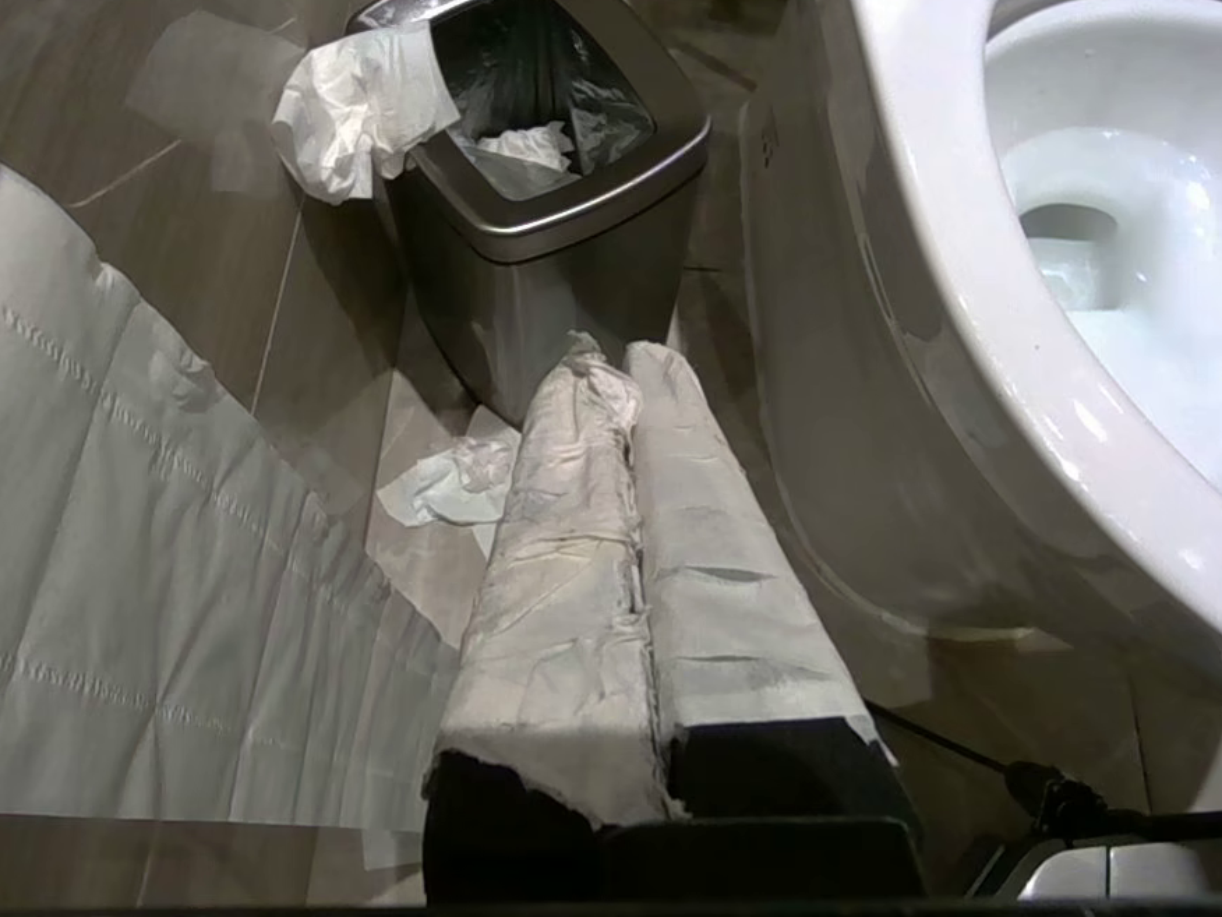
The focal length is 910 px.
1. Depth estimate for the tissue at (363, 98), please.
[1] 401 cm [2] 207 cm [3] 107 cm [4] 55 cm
4
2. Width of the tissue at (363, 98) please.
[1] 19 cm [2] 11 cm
2
